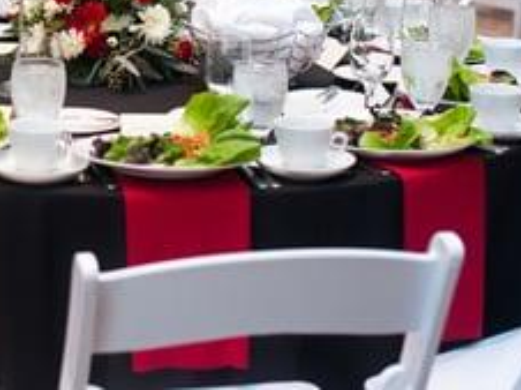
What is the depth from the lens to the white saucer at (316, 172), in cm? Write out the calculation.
Opposite edges: (256, 161), (355, 166)
Real size across the view ≈ 15.8 cm
Size in the image = √((355 − 256)² + (166 − 161)²) = 99 px
Focal length ≈ 2060 px
Distance from the camera = focal length × real size ÷ size in the image = 2060 × 15.8 ÷ 99 = 328.8 cm
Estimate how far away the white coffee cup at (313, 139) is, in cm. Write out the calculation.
Opposite edges: (275, 148), (344, 148)
Real size across the view ≈ 11.2 cm
Size in the image = 344 − 275 = 69 px
Distance from the camera = focal length × real size ÷ size in the image = 2060 × 11.2 ÷ 69 = 334.4 cm
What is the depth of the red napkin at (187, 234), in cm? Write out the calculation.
Opposite edges: (185, 182), (196, 371)
Real size across the view ≈ 29.8 cm
Size in the image = √((196 − 185)² + (371 − 182)²) = 189 px
Distance from the camera = focal length × real size ÷ size in the image = 2060 × 29.8 ÷ 189 = 324.8 cm
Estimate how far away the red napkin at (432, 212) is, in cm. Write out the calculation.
Opposite edges: (434, 158), (455, 342)
Real size across the view ≈ 30.3 cm
Size in the image = √((455 − 434)² + (342 − 158)²) = 185 px
Distance from the camera = focal length × real size ÷ size in the image = 2060 × 30.3 ÷ 185 = 337.4 cm
